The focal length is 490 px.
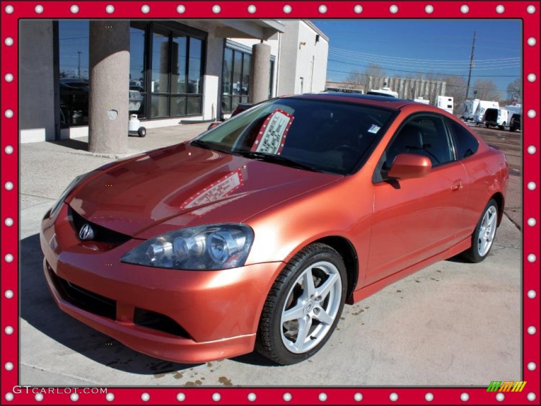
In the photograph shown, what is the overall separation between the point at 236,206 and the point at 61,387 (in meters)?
1.25

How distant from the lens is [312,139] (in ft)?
11.7

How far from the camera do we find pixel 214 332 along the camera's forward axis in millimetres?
2436

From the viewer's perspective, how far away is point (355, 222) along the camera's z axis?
118 inches

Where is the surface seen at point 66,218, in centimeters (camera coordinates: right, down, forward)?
(-123, 9, 298)

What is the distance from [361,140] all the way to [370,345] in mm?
1378

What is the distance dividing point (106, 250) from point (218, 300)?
2.19 ft

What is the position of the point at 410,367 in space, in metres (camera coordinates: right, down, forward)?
(0.84, 0.98, 2.95)

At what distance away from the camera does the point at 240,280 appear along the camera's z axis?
7.92 ft

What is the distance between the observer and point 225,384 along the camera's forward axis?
263 centimetres

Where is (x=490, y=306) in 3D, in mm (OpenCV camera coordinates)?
(1731, 817, 3887)

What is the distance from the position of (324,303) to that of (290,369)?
1.46 ft

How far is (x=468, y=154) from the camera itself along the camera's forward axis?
4320mm

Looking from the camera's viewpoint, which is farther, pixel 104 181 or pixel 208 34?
pixel 208 34

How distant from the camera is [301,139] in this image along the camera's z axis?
11.8 ft

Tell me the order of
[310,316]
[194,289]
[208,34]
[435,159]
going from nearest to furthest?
1. [194,289]
2. [310,316]
3. [435,159]
4. [208,34]

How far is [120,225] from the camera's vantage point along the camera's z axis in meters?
2.65

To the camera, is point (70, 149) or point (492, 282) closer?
point (492, 282)

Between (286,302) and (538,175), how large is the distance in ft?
4.81

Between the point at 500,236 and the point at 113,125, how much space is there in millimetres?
6306

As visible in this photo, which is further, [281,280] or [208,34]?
[208,34]

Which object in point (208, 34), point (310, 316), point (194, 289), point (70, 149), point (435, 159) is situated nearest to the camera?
point (194, 289)

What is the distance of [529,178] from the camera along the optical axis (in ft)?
8.40
